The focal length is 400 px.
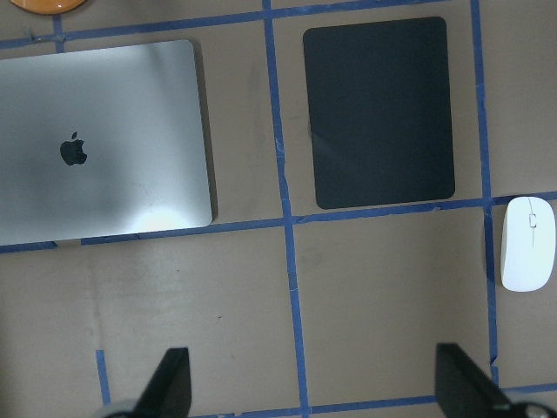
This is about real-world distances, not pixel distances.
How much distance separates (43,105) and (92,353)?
30.3cm

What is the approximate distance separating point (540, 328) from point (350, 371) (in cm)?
24.0

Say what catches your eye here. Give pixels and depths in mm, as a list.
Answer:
- white mouse (527, 241): 467 mm

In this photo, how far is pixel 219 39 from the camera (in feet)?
1.517

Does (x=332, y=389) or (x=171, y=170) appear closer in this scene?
(x=171, y=170)

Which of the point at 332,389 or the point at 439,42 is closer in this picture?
the point at 439,42

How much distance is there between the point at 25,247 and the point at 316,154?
0.366 meters

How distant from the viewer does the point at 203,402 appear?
1.659ft

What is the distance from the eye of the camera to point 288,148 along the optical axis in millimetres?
474

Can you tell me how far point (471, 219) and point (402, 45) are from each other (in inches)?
8.62

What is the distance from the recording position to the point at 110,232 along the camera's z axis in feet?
1.566

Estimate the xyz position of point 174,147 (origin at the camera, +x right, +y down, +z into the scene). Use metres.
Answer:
(-0.122, -0.071, 0.469)

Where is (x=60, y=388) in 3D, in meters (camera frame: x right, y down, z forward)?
(-0.275, 0.225, 0.504)

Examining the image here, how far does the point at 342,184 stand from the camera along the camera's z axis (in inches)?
18.79

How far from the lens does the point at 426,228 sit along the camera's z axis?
0.483 m

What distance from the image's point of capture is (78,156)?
46.8 centimetres

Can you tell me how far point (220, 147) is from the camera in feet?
1.556
